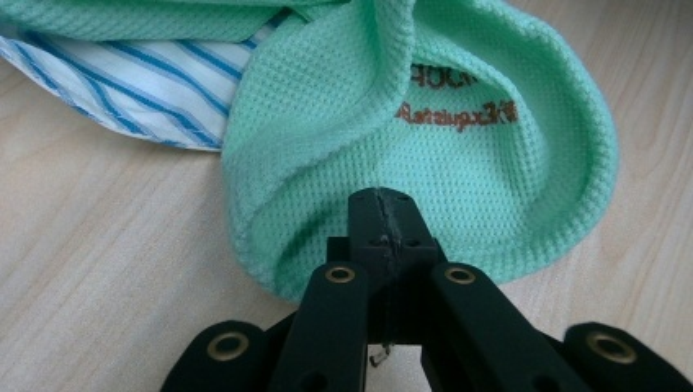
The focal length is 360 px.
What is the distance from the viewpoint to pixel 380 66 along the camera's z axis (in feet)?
0.34

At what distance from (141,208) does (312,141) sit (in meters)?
0.06

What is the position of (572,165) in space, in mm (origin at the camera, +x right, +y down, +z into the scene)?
(67, -9, 104)

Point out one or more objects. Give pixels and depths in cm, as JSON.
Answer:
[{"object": "striped fabric", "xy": [129, 90], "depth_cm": 11.4}, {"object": "green knit", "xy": [456, 164], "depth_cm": 10.6}]

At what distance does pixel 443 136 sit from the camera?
109 mm

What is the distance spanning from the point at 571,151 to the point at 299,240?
8.4 centimetres

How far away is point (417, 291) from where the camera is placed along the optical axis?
0.249 feet

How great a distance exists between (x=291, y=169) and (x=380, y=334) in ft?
0.15

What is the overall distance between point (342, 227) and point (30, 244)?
8.9cm

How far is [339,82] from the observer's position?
0.10 metres

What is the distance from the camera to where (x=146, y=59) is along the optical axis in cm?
11.7

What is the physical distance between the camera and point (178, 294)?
0.10 m

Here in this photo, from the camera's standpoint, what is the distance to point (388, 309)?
0.250 feet

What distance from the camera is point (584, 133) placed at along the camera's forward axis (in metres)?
0.10

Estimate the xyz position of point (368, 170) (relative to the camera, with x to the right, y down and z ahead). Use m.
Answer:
(0.006, -0.007, 0.100)
